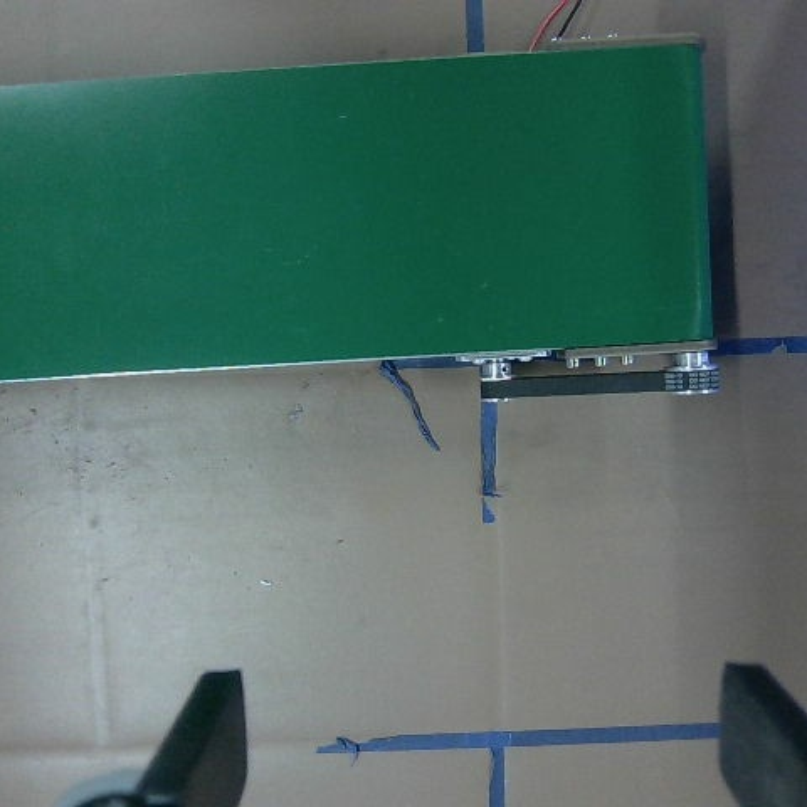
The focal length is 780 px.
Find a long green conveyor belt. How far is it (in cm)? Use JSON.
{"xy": [471, 202], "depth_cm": 39.9}
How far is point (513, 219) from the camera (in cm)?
40.0
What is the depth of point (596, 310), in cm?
40.1
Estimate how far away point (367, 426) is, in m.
0.478
